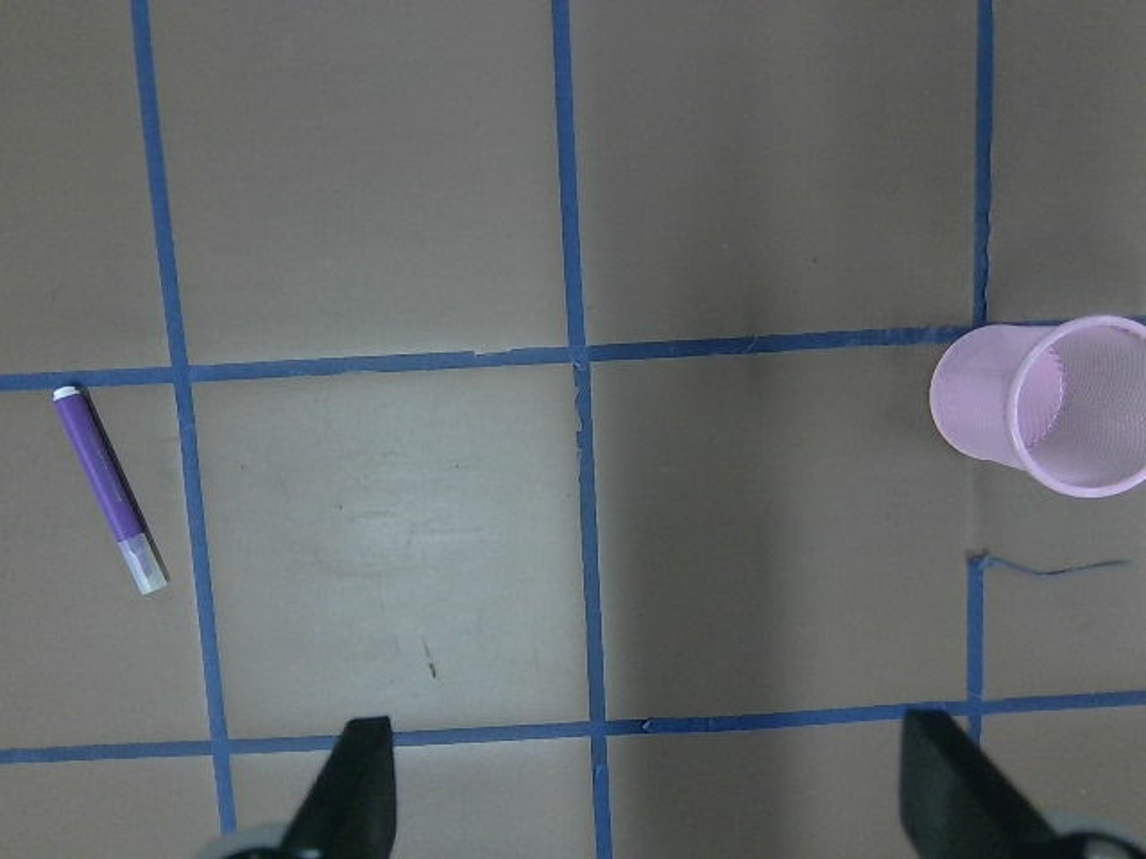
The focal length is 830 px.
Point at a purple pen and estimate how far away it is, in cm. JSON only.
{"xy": [74, 407], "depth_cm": 49.8}
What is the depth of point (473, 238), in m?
0.492
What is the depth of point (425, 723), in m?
0.528
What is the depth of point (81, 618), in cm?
52.1
